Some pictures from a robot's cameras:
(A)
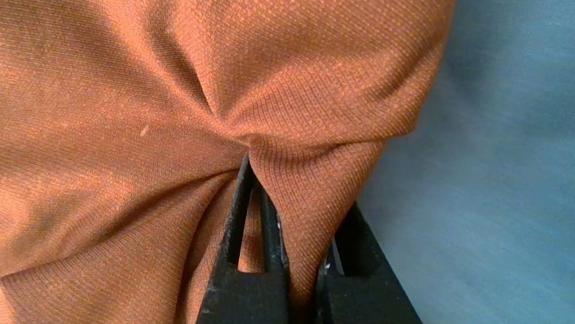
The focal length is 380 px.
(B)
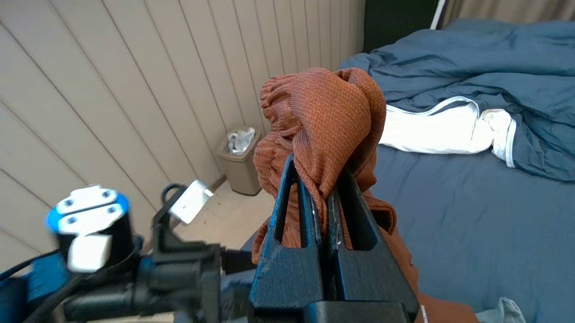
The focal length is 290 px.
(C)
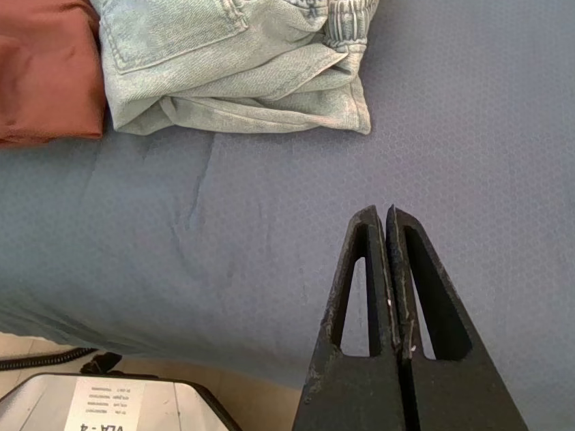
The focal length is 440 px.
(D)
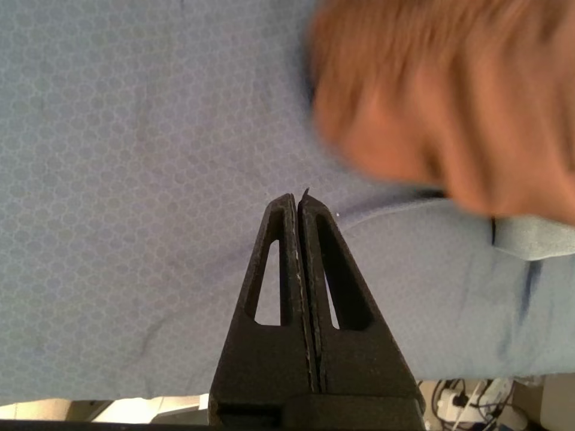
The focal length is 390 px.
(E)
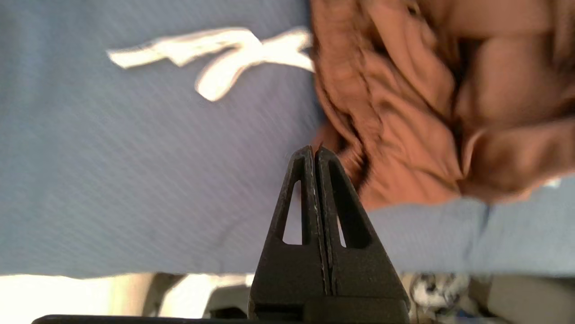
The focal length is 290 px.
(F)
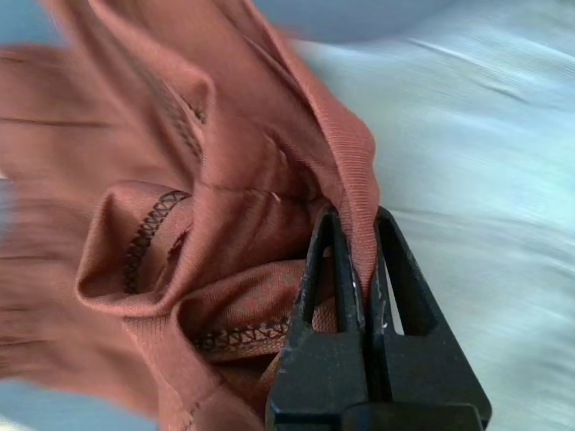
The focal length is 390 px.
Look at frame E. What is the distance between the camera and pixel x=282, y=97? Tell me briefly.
Looks like 274 mm.
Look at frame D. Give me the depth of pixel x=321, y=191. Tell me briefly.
About 292 mm from the camera.
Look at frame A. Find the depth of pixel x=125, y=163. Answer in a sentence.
Pixel x=125, y=163 sits about 147 mm away.
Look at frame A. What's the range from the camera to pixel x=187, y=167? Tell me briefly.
Maybe 142 mm.
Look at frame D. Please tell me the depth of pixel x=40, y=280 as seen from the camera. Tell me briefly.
224 mm.
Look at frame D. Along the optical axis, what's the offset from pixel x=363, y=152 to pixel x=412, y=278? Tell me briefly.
Around 89 mm deeper.
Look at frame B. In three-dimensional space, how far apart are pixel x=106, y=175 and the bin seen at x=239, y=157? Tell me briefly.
About 554 mm apart.
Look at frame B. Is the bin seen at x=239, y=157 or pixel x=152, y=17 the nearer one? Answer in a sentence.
Pixel x=152, y=17 is in front.
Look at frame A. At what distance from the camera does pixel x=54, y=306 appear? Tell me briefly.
Estimated at 145 mm.
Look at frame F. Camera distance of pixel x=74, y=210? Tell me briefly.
Roughly 244 mm from the viewpoint.
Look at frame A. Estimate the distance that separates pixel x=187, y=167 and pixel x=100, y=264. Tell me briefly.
Around 55 mm.
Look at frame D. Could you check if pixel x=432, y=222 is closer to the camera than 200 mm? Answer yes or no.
No.
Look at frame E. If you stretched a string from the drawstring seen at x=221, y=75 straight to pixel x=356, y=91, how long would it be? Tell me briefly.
Straight line: 113 mm.
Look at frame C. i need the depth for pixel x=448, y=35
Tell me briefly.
Roughly 553 mm.
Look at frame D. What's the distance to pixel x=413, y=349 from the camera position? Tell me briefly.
Somewhere near 385 mm.
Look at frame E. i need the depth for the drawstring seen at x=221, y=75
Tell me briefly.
Estimated at 238 mm.
